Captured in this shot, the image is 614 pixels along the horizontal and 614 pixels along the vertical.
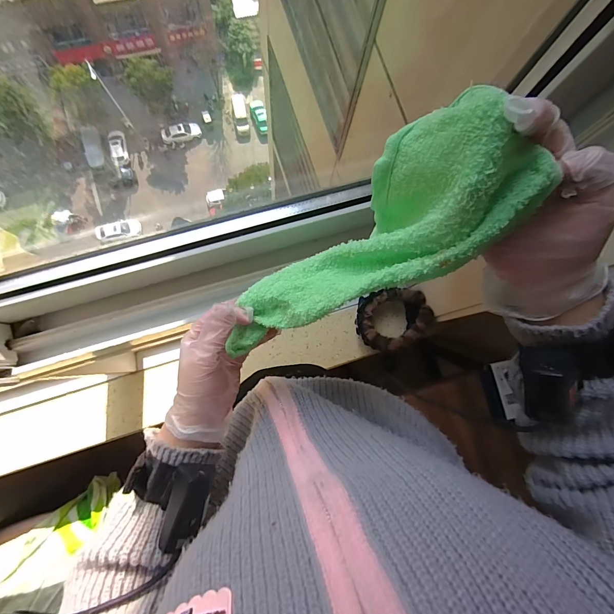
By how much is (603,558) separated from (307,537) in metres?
0.169

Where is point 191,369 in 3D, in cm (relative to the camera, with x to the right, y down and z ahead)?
(-10.4, 5.7, 29.8)

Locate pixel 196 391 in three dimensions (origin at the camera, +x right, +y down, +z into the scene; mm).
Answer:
(-101, 77, 299)

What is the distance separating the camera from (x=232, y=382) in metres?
0.342

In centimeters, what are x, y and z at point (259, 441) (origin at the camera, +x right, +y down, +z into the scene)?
(-4.9, 13.9, 34.0)

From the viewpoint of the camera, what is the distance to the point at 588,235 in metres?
0.207

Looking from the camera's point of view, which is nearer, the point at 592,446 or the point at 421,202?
the point at 421,202

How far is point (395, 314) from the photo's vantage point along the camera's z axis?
32.65 inches

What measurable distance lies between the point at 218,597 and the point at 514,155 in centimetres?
30.2

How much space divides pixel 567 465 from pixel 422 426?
0.539 feet

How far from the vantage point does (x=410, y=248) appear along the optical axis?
0.225 m

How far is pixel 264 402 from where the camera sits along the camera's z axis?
386mm

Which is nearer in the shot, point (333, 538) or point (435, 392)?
point (333, 538)

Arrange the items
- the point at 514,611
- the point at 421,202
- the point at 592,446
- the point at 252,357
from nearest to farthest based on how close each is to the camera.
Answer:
the point at 514,611
the point at 421,202
the point at 592,446
the point at 252,357

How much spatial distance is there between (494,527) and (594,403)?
13.8 centimetres

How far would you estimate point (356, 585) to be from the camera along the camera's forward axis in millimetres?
177

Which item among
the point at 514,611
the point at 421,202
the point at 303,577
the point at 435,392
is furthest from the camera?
the point at 435,392

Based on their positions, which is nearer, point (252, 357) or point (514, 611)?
point (514, 611)

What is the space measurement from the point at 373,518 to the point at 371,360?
4.060 ft

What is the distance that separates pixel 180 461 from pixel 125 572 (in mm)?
97

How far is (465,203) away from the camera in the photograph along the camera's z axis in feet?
0.623

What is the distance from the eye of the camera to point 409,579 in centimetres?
17.4

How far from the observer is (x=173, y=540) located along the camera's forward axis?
0.271m
